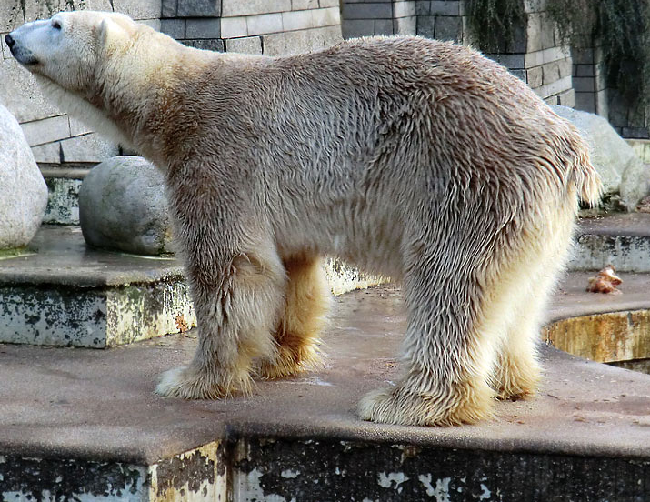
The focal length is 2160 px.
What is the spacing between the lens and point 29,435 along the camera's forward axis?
603cm

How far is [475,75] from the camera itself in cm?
633

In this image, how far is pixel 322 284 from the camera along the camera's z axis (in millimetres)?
7700

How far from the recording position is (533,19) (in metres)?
21.9

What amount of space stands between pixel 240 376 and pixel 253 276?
1.29 ft

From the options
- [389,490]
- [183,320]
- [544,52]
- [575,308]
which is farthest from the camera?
[544,52]

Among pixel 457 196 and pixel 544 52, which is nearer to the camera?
pixel 457 196

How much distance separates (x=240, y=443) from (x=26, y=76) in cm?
766

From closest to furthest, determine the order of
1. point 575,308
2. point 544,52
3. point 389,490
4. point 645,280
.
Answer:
point 389,490
point 575,308
point 645,280
point 544,52

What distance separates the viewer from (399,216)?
6.36 m

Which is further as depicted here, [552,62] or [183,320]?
[552,62]

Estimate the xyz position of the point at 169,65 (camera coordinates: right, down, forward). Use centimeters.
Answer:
(-52, -62, 714)

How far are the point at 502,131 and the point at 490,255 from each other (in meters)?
0.36

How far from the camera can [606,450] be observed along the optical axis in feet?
19.0

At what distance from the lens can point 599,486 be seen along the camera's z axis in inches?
229

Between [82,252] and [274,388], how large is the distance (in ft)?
9.33

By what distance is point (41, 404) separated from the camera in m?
6.79

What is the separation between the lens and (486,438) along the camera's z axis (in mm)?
5970

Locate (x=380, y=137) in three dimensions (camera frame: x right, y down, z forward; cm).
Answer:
(16, -33, 636)

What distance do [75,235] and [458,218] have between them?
16.8 ft

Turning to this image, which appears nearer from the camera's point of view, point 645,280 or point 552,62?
point 645,280

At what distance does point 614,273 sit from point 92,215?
3862 millimetres

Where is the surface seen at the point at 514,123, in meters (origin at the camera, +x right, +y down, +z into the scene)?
(0.54, -0.36, 6.16)
